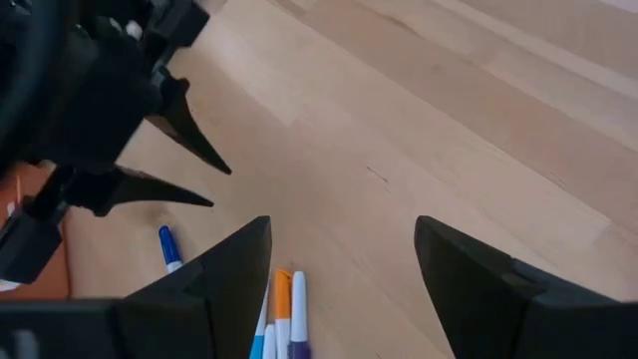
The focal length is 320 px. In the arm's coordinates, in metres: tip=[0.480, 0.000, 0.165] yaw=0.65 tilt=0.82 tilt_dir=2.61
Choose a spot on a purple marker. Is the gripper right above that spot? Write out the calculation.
Purple marker: at (297, 339)
Going straight down, the gripper lands at: (406, 275)
Offset right in the image ≈ -0.082 m
Offset up in the image ≈ -0.045 m
Image right, in the arm's axes = (cos(yaw), sin(yaw)) = (cos(0.65), sin(0.65)) = (0.796, 0.605)
Image up, in the arm's axes = (-sin(yaw), cos(yaw)) = (-0.605, 0.796)
Move = offset right × image right + offset up × image up = -0.082 × (0.796, 0.605) + (-0.045) × (-0.605, 0.796) = (-0.038, -0.085) m
New position = tip + move = (0.480, 0.000) + (-0.038, -0.085) = (0.442, -0.085) m
Distance to move = √((-0.038)² + (-0.085)²) = 0.093 m
Lined up (within 0.02 m)? 0.093 ≥ 0.02, so no
